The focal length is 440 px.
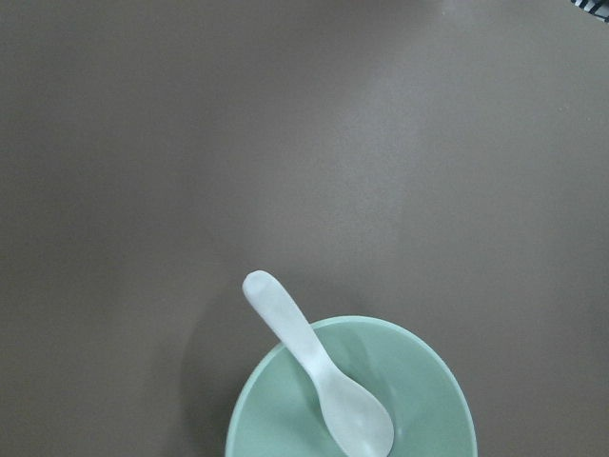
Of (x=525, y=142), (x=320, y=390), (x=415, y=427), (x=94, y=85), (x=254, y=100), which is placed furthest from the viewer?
(x=525, y=142)

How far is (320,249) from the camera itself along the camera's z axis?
30.0cm

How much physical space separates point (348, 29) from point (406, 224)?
16.6cm

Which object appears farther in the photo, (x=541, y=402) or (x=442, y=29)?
(x=442, y=29)

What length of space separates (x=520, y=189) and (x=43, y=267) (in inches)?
13.91

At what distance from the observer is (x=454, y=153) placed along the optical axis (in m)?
0.36

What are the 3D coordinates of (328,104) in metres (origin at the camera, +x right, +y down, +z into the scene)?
(0.018, -0.096, 0.334)

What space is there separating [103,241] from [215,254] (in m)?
0.07

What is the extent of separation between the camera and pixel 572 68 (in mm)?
435

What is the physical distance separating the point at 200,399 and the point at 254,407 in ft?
0.15

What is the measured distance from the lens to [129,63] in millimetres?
294

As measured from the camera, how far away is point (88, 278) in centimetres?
25.2

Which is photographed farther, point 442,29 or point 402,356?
point 442,29

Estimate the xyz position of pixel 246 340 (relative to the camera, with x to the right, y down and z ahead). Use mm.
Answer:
(-35, 67, 270)

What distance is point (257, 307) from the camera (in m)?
0.21

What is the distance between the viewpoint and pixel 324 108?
0.33 meters

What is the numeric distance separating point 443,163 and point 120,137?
23.9 cm

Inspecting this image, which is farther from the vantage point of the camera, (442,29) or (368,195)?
(442,29)

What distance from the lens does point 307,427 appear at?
0.26m

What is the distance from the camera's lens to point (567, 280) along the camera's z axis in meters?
0.36

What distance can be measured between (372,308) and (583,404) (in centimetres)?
18.7

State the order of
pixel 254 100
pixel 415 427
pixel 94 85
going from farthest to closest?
pixel 254 100, pixel 94 85, pixel 415 427

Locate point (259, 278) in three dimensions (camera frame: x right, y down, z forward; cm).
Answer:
(-2.2, 2.2, 20.9)
